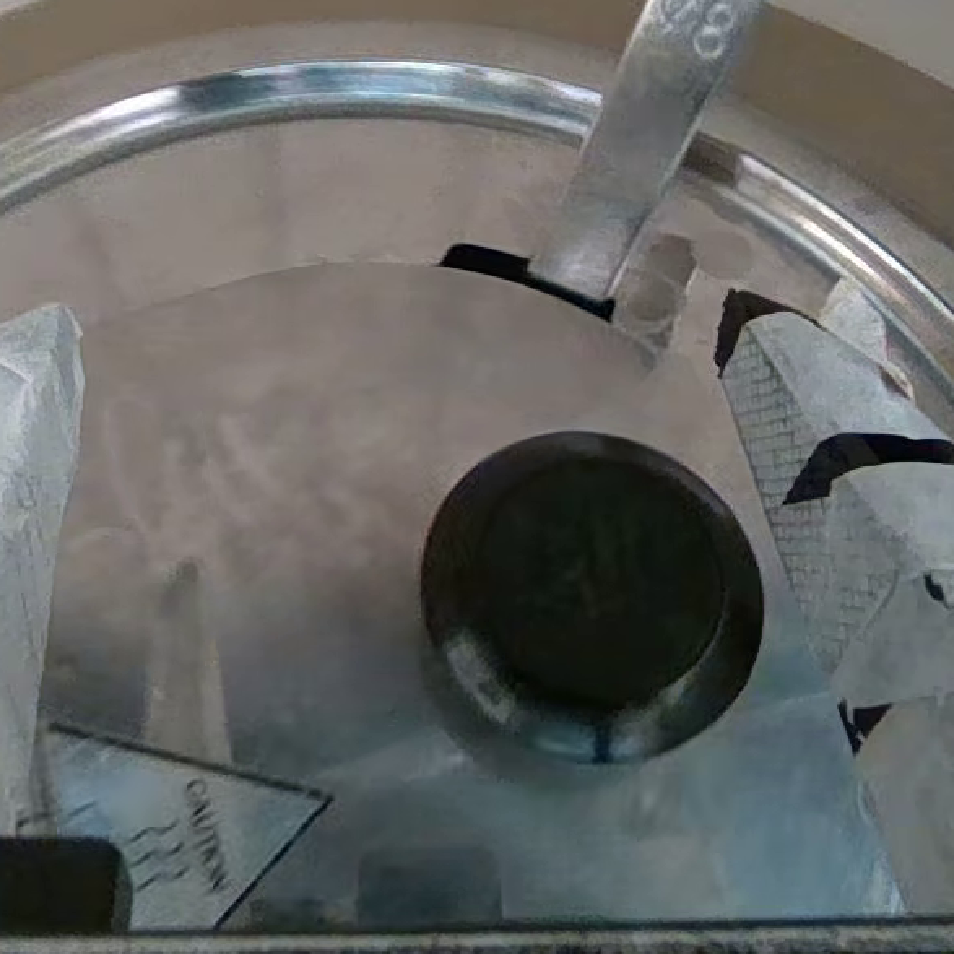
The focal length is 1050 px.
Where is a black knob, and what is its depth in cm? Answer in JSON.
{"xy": [589, 597], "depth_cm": 14.8}
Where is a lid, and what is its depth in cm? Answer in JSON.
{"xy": [283, 436], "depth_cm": 17.8}
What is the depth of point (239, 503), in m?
0.174
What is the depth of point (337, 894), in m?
0.145
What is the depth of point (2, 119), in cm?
20.6
